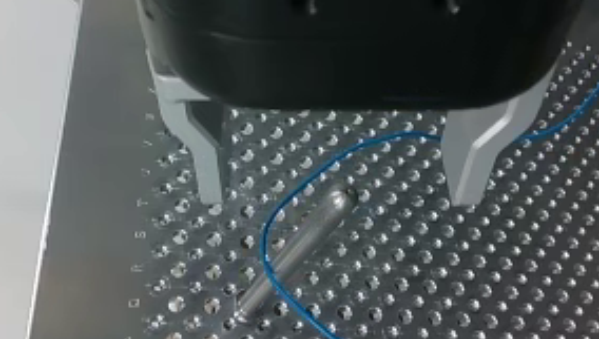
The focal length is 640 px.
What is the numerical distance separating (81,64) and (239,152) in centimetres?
11.4

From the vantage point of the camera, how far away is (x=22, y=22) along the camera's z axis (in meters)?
0.45

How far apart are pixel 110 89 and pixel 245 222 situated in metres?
0.12

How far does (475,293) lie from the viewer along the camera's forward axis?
1.378ft

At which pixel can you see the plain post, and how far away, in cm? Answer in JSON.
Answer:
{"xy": [302, 245], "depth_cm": 27.0}

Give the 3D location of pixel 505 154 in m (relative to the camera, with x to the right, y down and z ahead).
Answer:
(0.154, -0.011, 0.484)

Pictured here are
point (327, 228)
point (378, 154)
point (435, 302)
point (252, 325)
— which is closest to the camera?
point (327, 228)

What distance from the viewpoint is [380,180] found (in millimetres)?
437

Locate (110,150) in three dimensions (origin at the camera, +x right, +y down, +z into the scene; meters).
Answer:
(-0.114, -0.011, 0.385)

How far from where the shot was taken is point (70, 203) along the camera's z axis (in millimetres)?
363

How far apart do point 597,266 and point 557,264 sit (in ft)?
0.11

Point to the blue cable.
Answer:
[264, 238]

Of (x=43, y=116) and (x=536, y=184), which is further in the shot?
(x=536, y=184)

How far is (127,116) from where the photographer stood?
15.68 inches

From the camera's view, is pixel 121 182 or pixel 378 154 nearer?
pixel 121 182

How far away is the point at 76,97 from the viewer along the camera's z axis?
39.3 centimetres

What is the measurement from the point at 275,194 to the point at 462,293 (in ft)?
0.45

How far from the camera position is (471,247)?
17.14 inches

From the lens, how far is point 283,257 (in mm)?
287
